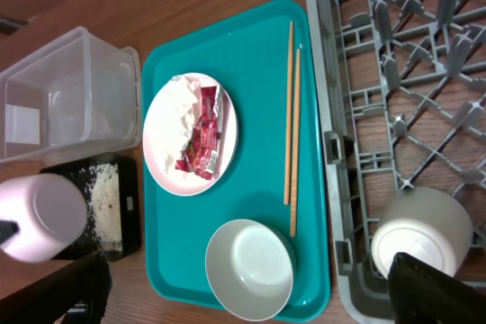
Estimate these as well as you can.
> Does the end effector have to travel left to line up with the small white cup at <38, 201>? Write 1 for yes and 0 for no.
1
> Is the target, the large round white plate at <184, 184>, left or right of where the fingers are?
left
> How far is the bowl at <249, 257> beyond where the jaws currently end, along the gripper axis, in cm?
23.1 centimetres
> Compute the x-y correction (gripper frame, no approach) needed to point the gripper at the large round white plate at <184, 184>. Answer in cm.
10.2 centimetres to the left and 15.0 centimetres down
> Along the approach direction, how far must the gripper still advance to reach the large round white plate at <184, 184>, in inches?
12.8 inches
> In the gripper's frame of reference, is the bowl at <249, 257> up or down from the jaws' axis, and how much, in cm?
21.0 centimetres down
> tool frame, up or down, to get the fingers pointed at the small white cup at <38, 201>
down
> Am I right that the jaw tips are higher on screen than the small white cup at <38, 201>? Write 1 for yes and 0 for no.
0
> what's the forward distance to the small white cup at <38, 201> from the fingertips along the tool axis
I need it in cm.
22.8 centimetres
